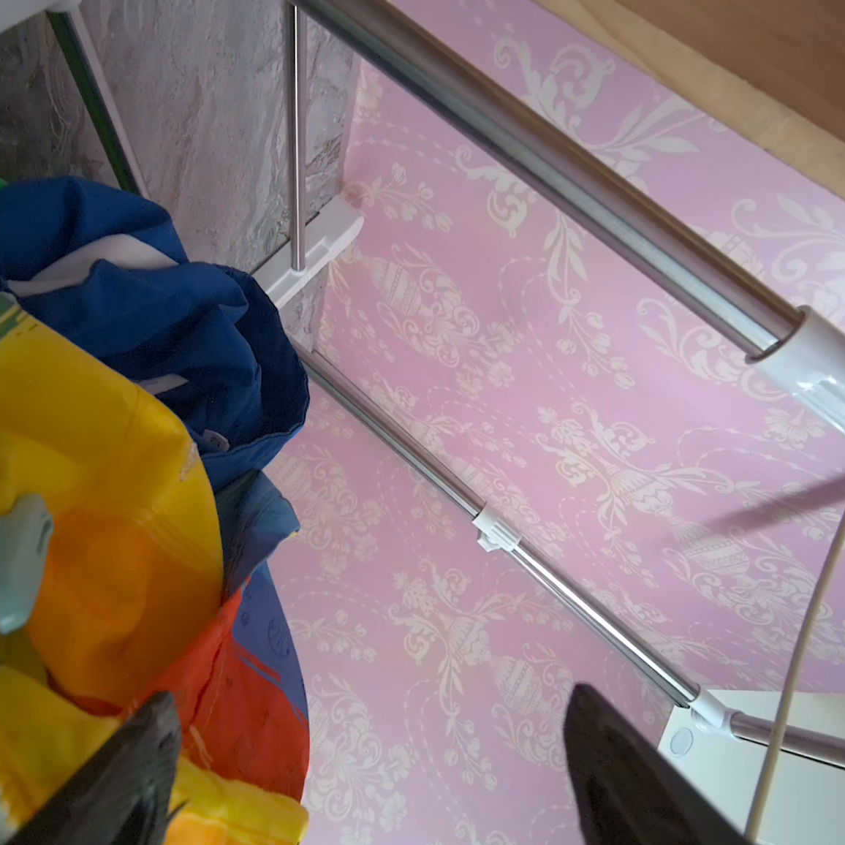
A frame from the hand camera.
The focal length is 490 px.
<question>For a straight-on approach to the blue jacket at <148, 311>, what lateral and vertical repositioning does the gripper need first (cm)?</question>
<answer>11.1 to the left, 2.8 up</answer>
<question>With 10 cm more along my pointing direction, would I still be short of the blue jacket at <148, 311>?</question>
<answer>yes</answer>
